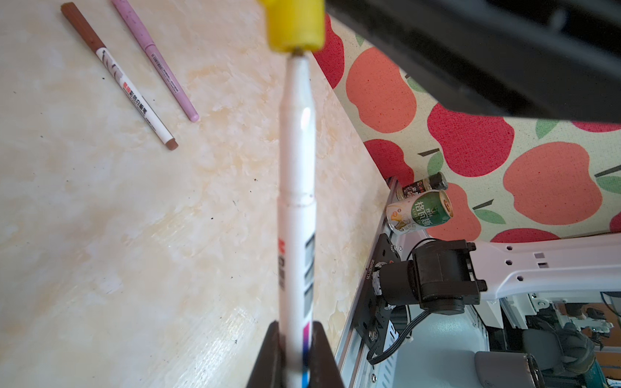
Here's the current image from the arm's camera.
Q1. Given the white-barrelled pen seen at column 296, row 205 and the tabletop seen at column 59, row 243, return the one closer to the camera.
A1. the white-barrelled pen

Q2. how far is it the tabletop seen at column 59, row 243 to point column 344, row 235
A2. 346mm

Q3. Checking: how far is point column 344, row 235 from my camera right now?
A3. 418mm

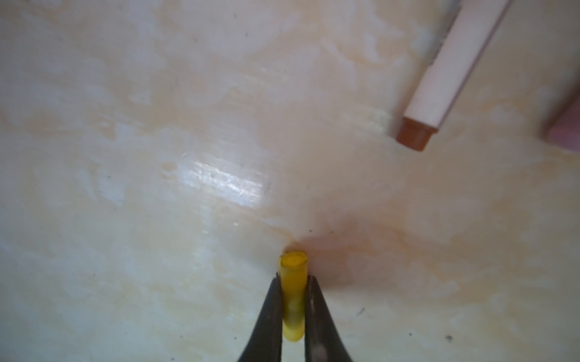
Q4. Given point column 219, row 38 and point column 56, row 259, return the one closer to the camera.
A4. point column 219, row 38

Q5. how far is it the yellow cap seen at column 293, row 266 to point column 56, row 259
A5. 133mm

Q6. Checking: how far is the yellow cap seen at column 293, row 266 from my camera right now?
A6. 83mm

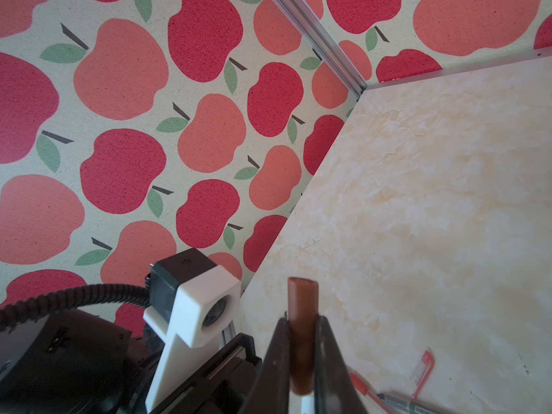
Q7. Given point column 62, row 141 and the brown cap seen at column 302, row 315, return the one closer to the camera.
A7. the brown cap seen at column 302, row 315

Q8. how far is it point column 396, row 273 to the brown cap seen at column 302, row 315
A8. 302mm

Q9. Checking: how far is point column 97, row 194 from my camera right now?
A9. 554mm

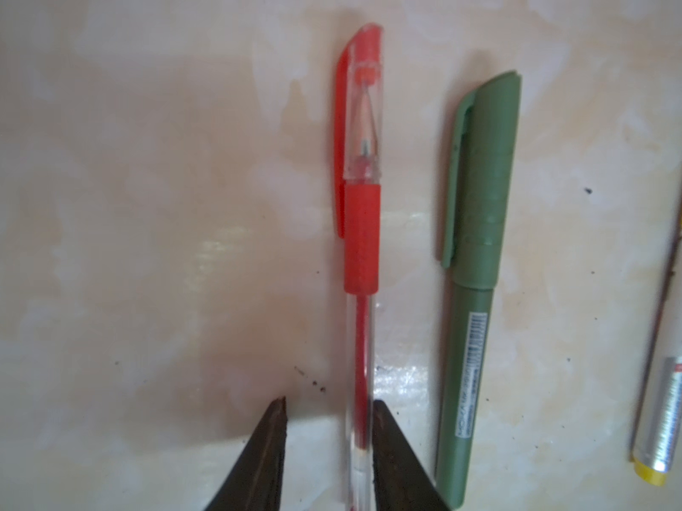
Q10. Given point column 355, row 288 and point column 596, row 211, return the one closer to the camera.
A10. point column 355, row 288

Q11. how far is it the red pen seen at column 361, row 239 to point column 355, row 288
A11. 14mm

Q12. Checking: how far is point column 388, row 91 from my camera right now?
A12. 86mm

